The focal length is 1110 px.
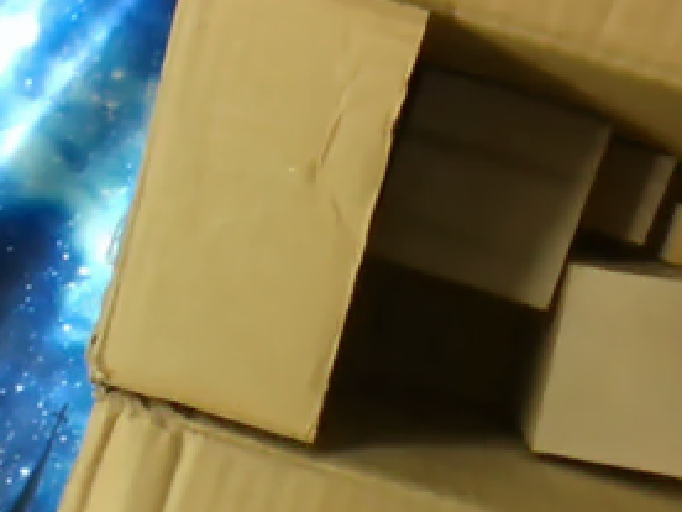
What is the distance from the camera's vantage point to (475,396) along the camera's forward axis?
15.70 inches

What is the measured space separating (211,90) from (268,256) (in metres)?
0.041

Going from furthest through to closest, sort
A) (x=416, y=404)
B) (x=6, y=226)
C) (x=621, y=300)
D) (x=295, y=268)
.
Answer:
(x=6, y=226) > (x=416, y=404) > (x=621, y=300) > (x=295, y=268)

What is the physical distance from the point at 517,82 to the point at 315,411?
0.392 feet

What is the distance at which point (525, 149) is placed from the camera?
338 millimetres

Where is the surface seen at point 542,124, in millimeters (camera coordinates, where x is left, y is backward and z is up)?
(-59, -337, 38)

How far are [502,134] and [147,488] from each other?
152 millimetres

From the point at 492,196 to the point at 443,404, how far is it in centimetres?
8.1

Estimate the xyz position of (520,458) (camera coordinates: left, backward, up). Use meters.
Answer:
(-0.052, -0.329, -0.059)

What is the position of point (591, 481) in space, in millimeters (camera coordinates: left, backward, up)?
(-73, -331, -66)

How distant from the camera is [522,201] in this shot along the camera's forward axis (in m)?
0.339

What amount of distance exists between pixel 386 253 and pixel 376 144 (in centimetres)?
8.2

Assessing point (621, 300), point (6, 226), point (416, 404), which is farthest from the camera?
point (6, 226)

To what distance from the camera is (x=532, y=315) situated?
378 millimetres

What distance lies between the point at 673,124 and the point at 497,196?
2.10 inches

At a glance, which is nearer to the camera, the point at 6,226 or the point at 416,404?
the point at 416,404

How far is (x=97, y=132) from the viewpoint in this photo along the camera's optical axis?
39.2cm

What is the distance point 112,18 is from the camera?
1.278ft

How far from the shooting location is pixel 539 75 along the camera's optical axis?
0.302 metres

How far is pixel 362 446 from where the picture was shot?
284 mm

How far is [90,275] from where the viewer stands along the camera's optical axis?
40.2 cm

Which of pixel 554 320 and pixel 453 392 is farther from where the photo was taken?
pixel 453 392

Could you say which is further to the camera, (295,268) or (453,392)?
(453,392)
